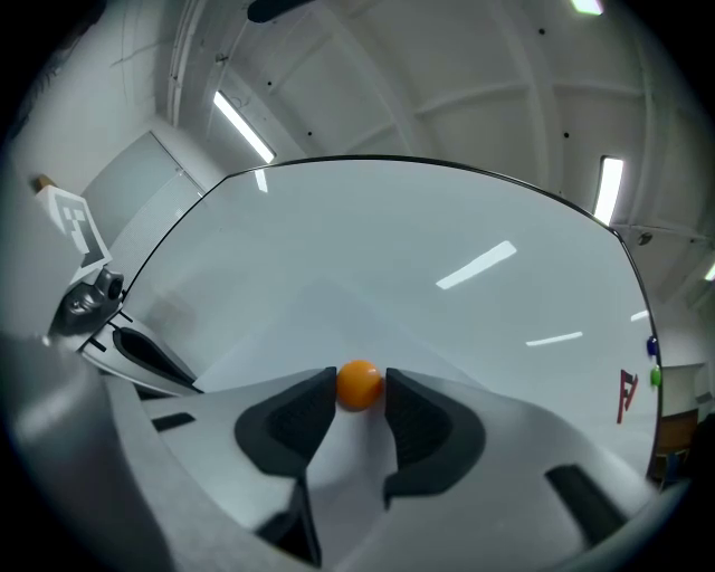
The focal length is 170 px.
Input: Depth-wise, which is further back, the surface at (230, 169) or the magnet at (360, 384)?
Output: surface at (230, 169)
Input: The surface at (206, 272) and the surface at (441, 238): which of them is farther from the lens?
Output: surface at (206, 272)
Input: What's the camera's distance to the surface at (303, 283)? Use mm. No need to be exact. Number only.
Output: 161
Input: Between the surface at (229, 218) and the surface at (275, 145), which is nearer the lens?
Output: surface at (229, 218)
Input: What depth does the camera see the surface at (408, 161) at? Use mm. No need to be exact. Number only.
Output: 283
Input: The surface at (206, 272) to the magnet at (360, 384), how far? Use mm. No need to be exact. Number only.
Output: 268
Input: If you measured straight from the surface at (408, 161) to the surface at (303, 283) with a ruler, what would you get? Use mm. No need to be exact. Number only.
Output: 311
